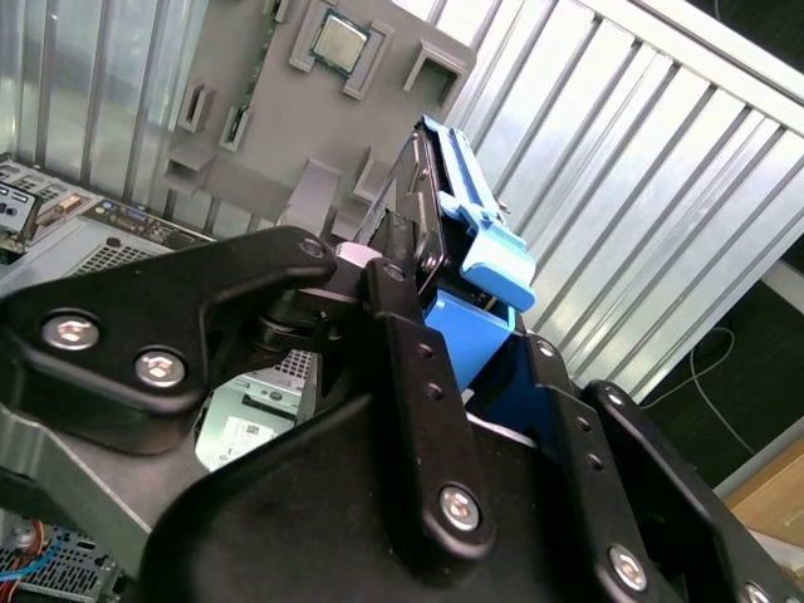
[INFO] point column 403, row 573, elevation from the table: 0.420 m
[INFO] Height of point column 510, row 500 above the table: 0.404 m
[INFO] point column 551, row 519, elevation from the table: 0.405 m
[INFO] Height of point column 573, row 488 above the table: 0.403 m
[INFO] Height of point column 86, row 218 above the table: 0.055 m
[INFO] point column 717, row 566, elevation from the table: 0.407 m
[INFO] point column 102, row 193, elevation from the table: 0.000 m
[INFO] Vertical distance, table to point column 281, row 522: 0.418 m
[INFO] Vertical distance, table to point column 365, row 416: 0.397 m
